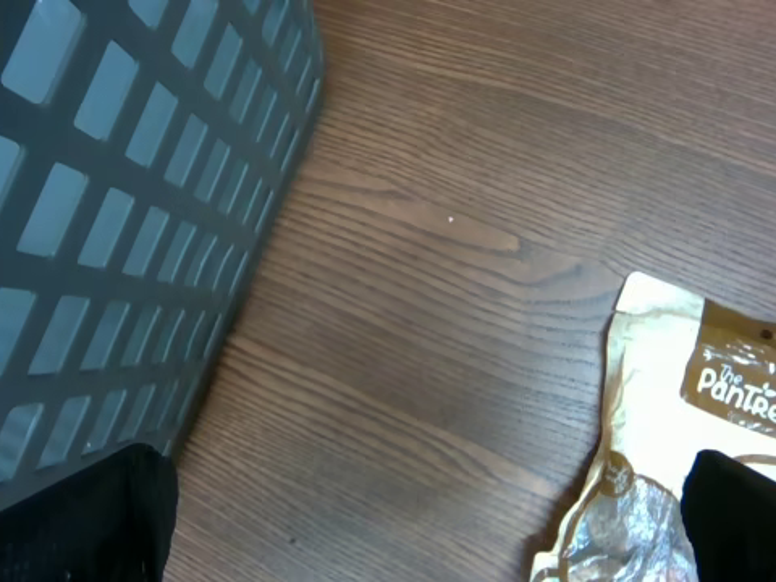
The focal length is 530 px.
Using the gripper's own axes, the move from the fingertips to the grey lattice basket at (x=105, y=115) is 8.9 cm to the left, 5.2 cm up and 8.6 cm forward.
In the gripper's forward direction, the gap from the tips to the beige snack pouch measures 15.4 cm.
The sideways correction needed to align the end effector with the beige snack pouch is 16.6 cm to the right.
